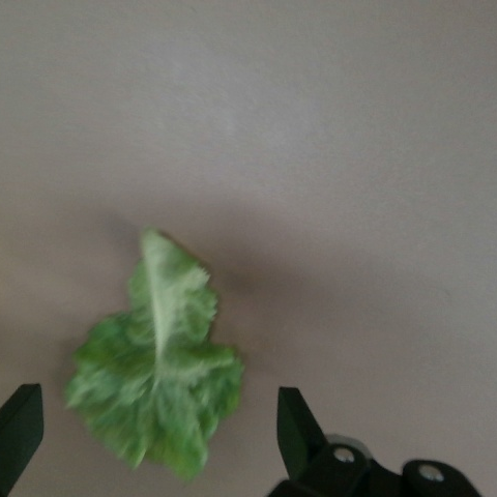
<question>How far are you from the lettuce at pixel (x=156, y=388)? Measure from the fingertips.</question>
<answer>~108 mm</answer>
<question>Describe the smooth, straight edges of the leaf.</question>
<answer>The leaf's edges aren't smooth and straight; they are ruffled and uneven.</answer>
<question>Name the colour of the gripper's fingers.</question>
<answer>The gripper's fingers are black.</answer>
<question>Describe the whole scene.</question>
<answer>A single green, leafy piece that looks like lettuce sits in front of a plain greyish-beige surface. Dark gripper fingers reach in from the bottom of the view, and soft shadows fall around the leaf.</answer>
